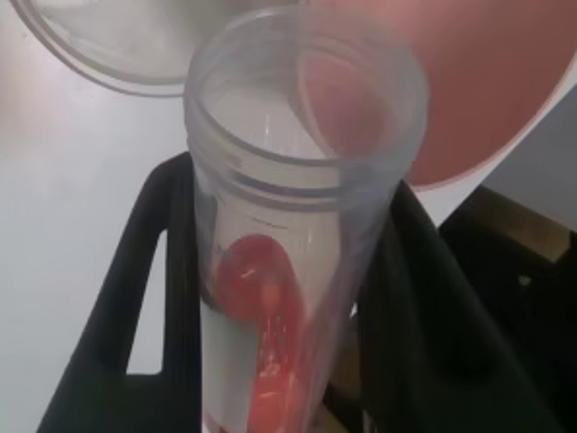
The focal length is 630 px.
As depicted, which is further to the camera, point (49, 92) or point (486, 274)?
point (486, 274)

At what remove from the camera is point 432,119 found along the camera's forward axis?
0.293 meters

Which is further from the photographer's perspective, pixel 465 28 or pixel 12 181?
pixel 465 28

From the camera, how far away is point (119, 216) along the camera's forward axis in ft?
0.892

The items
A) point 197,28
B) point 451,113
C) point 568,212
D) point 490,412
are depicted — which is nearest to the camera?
point 490,412

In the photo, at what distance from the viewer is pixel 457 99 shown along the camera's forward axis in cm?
29.4

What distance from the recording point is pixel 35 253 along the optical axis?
25.7 centimetres

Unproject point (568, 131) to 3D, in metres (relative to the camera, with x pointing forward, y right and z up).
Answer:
(0.578, 0.243, 0.075)

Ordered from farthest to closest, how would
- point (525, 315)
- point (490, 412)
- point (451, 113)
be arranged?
point (525, 315) > point (451, 113) > point (490, 412)

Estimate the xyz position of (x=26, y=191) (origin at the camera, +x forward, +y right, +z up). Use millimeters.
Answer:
(243, -105, 10)

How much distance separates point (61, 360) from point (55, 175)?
95mm

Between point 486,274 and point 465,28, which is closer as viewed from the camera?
point 465,28

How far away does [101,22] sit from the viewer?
230 millimetres

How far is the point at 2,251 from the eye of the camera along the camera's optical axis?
248 millimetres

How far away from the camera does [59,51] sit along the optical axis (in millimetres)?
225

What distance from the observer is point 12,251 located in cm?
25.1

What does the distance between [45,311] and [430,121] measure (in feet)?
0.633

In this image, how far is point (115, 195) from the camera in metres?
0.266

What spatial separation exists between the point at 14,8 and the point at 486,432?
0.204m

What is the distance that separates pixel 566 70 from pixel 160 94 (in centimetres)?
17.1

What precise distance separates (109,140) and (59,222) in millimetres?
41

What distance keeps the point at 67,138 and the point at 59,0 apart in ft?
0.174

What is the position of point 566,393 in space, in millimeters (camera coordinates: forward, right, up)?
(837, 348, -223)
